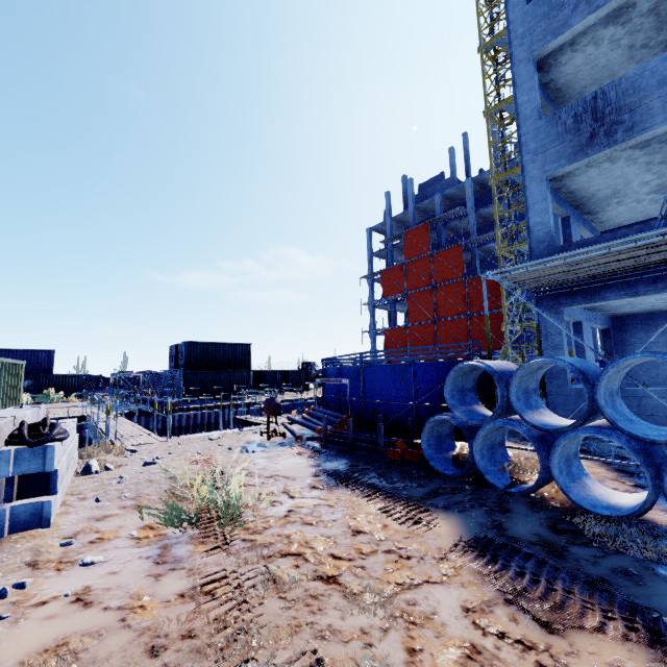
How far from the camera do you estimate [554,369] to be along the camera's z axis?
31.0 feet

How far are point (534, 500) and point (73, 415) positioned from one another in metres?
24.0

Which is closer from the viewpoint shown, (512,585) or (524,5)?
(512,585)

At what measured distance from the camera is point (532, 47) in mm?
10406

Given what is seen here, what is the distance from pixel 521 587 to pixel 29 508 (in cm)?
632

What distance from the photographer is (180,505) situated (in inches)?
228

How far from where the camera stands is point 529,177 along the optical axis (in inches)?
403

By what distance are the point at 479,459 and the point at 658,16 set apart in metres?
13.9

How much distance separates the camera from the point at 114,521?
5113 mm

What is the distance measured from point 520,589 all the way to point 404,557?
3.99 ft

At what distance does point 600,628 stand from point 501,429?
4038mm

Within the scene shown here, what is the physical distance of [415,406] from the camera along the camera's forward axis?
9.12 meters

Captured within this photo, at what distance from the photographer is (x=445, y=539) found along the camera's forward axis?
4238 millimetres

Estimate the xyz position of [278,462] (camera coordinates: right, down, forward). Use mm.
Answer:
(-1320, 3106, 8047)

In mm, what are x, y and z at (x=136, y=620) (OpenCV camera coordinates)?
(-1796, 2611, 3033)

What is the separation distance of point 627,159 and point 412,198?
36.4 metres

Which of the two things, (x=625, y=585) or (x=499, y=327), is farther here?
(x=499, y=327)

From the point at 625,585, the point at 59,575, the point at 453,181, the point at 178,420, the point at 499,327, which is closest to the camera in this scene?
the point at 625,585

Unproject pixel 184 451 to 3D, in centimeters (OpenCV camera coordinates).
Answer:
(-417, 333, 938)

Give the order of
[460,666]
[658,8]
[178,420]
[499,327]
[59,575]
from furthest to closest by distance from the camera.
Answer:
[499,327]
[178,420]
[658,8]
[59,575]
[460,666]

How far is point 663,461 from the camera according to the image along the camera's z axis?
4.70m

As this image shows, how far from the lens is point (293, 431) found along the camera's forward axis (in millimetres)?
11078

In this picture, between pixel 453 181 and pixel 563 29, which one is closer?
pixel 563 29
